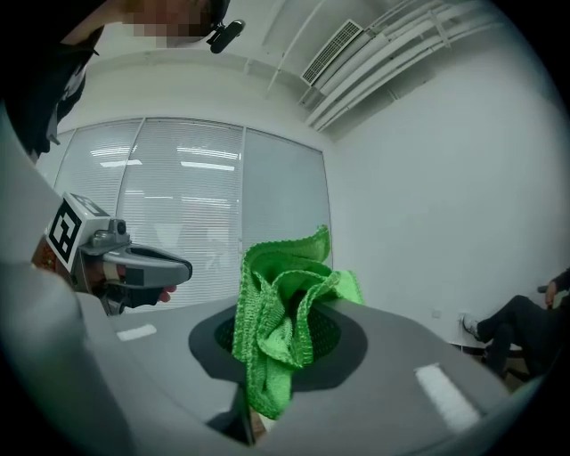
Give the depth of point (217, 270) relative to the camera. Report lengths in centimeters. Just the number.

97.9

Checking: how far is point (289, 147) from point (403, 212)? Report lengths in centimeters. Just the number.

138.4

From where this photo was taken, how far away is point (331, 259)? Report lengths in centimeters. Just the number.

156.0

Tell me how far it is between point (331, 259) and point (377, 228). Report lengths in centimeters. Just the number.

63.6

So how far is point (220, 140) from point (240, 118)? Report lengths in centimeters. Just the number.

39.4

